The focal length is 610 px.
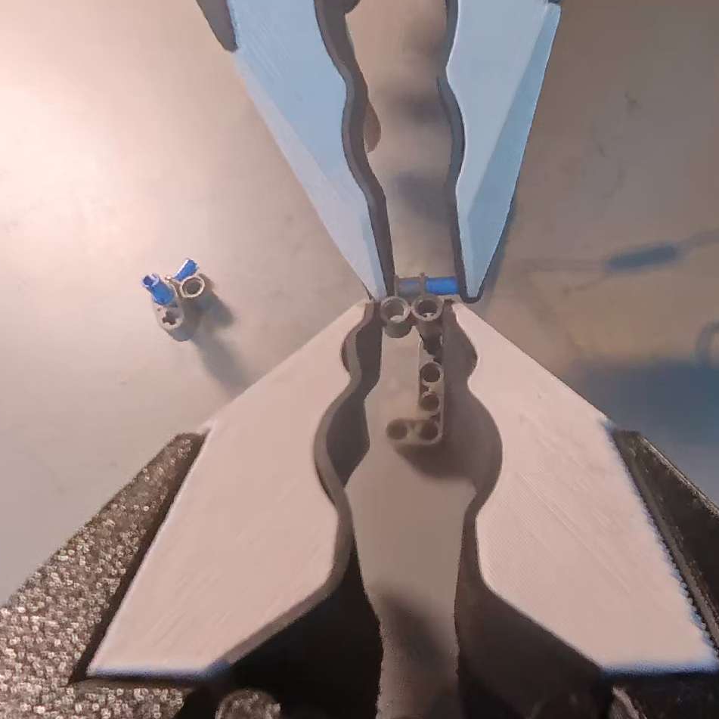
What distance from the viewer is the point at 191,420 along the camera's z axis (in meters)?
0.18

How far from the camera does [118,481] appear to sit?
0.574 feet

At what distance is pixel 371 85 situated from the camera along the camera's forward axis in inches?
8.61

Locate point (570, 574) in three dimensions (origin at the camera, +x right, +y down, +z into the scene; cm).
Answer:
(2.6, 2.6, 7.1)

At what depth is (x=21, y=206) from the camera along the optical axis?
222mm

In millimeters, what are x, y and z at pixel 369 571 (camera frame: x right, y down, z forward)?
(3, 54, 153)

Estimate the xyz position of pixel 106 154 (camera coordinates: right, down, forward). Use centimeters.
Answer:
(-8.6, -7.1, 22.5)

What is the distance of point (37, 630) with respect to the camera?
0.07m

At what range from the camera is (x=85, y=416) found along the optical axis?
185mm

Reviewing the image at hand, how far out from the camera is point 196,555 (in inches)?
3.06

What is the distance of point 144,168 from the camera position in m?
0.22

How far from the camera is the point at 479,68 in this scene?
5.03 inches
